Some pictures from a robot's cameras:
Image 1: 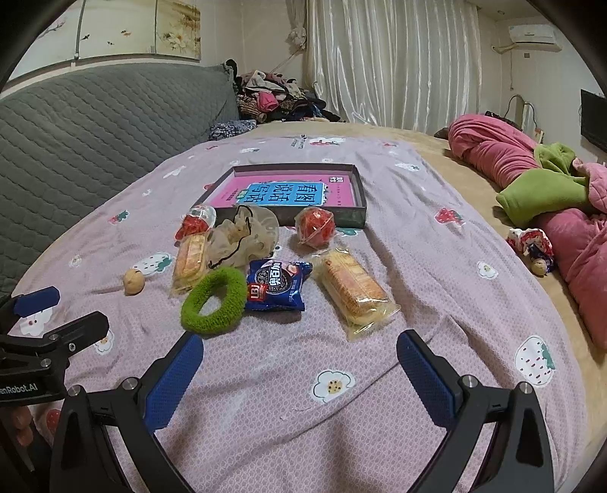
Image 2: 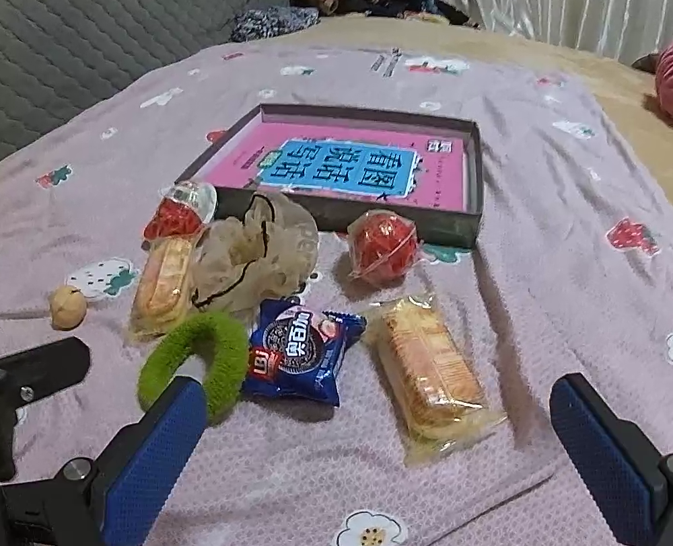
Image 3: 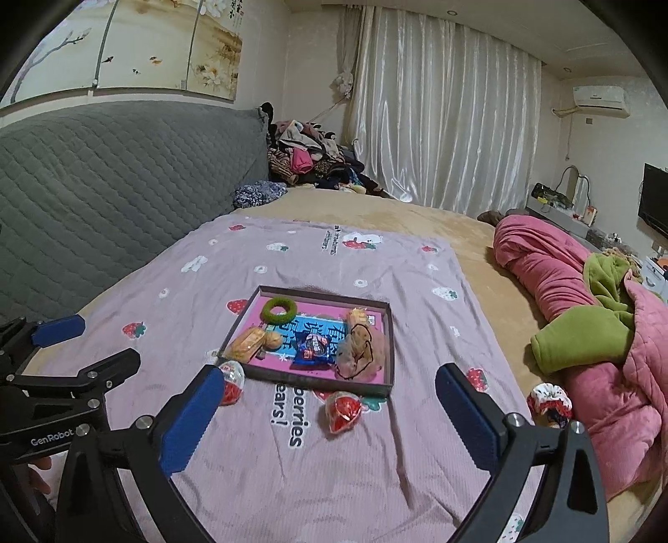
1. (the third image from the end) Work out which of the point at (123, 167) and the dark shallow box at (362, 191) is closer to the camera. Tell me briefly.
Looks like the dark shallow box at (362, 191).
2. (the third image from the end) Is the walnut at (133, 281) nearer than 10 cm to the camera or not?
no
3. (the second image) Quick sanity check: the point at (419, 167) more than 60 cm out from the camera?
no
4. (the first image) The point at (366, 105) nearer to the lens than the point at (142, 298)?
no
